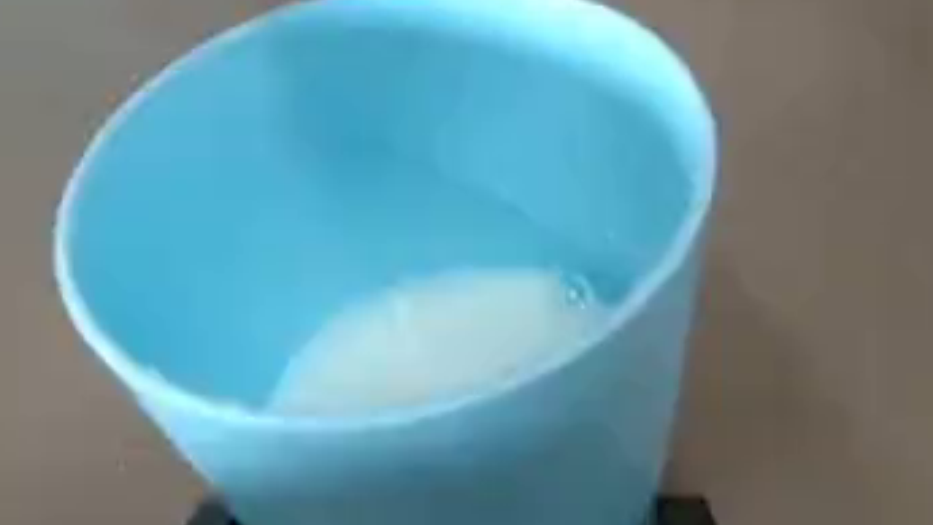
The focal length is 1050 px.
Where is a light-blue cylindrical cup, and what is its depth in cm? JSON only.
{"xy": [363, 142], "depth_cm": 16.0}
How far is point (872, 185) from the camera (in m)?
0.225
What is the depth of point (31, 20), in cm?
33.0
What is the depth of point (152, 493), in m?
0.192
